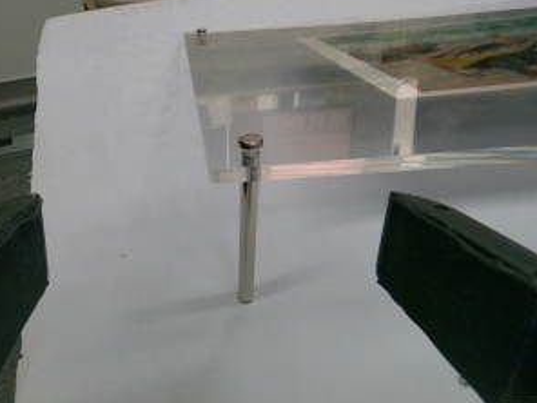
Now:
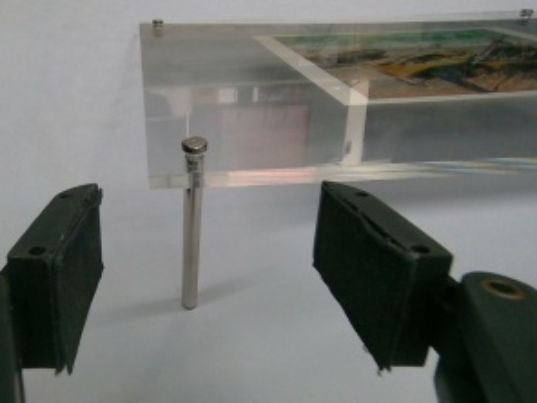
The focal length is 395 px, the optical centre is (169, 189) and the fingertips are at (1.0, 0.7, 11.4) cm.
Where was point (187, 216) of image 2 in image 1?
[244, 210]
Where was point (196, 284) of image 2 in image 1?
[253, 278]
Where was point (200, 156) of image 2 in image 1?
[255, 151]
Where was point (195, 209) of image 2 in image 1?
[251, 203]
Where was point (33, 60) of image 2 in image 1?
[85, 74]
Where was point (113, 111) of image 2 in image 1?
[162, 118]
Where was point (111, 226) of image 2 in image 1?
[165, 224]
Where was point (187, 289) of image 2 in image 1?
[244, 283]
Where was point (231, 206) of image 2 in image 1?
[283, 201]
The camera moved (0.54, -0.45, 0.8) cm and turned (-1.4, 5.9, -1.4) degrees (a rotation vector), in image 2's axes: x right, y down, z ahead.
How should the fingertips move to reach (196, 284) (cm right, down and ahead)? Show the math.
In image 1: (253, 278)
Lens distortion: small
Corrected for the turn = (253, 278) rotated by (1.4, -5.9, 1.4) degrees = (209, 268)
Shift in y = 268 - 284 = -16 px
Pixels from centre = 268 - 189 = 79 px
Depth = (focal length × move down - pixels from centre × move ahead) / shift = (395 × (-0.45) - 79 × 0.8) / (-16) = (-177.75 - 63.2) / (-16) = -240.95 / (-16) = 15.1 cm
Right of the camera = (x - centre x) × depth / focal length = (196 - 169) × 15.1 / 395 = 1.0 cm
Down from the camera = (y - centre y) × depth / focal length = (284 - 189) × 15.1 / 395 = 3.6 cm
From the fingertips = (right, down, depth) - fingertips = (1.0, 3.6, 15.1) - (1.0, 0.7, 11.4) = (0.0, 2.9, 3.7) cm
Between the fingers? no
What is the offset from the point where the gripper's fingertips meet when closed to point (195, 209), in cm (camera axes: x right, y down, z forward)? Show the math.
In image 1: (251, 203)
Lens distortion: small
Corrected for the turn = (251, 203) rotated by (1.4, -5.9, 1.4) degrees = (209, 195)
Shift in x = 209 - 195 = 14 px
Pixels from centre = 209 - 169 = 40 px
Depth = (focal length × move right - pixels from centre × move ahead) / shift = (395 × 0.54 - 40 × 0.8) / 14 = (213.3 - 32) / 14 = 181.3 / 14 = 13.0 cm
Right of the camera = (x - centre x) × depth / focal length = (195 - 169) × 13.0 / 395 = 0.9 cm
Down from the camera = (y - centre y) × depth / focal length = (209 - 189) × 13.0 / 395 = 0.7 cm
From the fingertips = (right, down, depth) - fingertips = (0.9, 0.7, 13.0) - (1.0, 0.7, 11.4) = (-0.1, 0.0, 1.6) cm
Between the fingers? maybe
